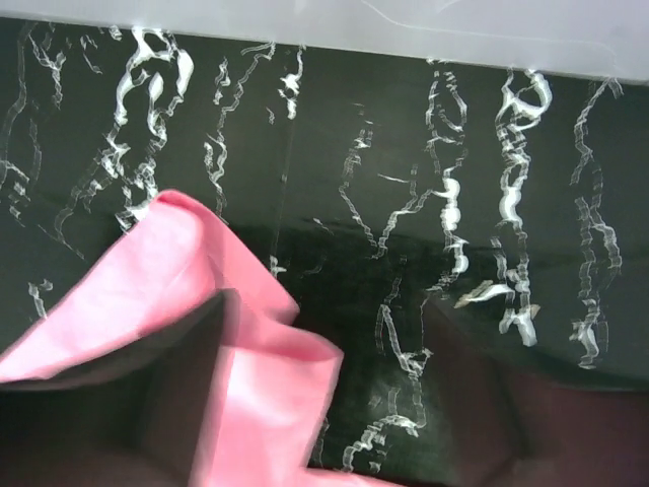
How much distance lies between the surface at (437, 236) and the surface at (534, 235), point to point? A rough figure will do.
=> As the crow flies, the surface at (437, 236) to the surface at (534, 235) is 54 millimetres.
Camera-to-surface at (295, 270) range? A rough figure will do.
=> In camera coordinates, the surface at (295, 270) has a depth of 217 millimetres.
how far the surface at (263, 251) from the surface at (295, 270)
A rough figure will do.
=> The Euclidean distance from the surface at (263, 251) to the surface at (295, 270) measures 21 millimetres.
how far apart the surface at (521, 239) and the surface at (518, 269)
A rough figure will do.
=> In the real scene, the surface at (521, 239) and the surface at (518, 269) are separated by 16 millimetres, point to point.
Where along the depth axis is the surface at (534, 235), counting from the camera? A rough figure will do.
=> In this image, the depth of the surface at (534, 235) is roughly 216 millimetres.
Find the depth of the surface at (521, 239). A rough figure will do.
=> The distance between the lens and the surface at (521, 239) is 216 millimetres.
